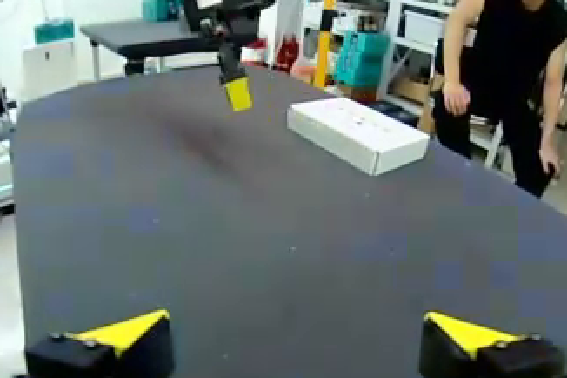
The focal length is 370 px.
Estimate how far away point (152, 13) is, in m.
2.139
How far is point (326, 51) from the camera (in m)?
1.222
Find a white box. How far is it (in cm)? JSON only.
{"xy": [350, 131], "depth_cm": 56.3}
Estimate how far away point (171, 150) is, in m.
0.535
